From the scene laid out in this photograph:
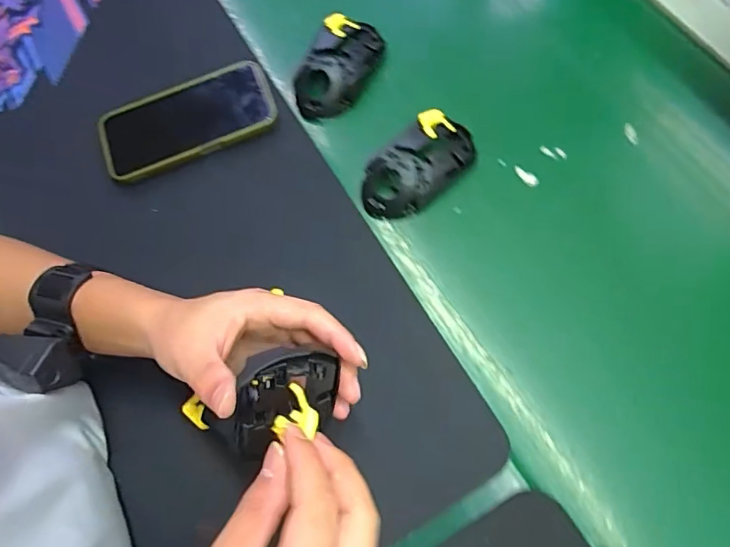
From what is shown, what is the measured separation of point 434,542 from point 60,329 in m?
0.310

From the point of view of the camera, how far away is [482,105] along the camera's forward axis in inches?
26.70

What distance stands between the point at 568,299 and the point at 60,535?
1.556ft

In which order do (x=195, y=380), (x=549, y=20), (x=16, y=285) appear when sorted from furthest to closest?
1. (x=549, y=20)
2. (x=16, y=285)
3. (x=195, y=380)

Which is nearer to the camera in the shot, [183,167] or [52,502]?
[52,502]

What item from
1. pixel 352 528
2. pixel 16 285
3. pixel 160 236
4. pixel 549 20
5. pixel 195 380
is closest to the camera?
pixel 352 528

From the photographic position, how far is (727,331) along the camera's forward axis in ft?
1.488

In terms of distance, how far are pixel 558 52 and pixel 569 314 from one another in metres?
0.315

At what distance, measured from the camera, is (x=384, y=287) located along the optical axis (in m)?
0.444

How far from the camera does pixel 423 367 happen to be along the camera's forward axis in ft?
1.363

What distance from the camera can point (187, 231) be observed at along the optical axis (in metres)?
0.473

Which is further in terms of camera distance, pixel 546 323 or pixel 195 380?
pixel 546 323

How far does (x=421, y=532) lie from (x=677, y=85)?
1.659ft

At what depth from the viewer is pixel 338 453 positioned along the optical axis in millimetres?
247

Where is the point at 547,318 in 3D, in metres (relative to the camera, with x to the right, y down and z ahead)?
(0.198, 0.048, 0.540)

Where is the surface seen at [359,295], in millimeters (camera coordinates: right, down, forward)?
(-4, 20, 450)

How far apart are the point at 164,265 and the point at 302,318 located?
226 mm

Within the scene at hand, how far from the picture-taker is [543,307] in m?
0.540

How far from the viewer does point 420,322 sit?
1.402ft

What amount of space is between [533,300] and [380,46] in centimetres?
31.0

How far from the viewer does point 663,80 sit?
53.0 centimetres

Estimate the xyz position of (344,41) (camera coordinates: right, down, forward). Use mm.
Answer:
(-20, -229, 497)

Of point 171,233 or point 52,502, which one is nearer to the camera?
point 52,502
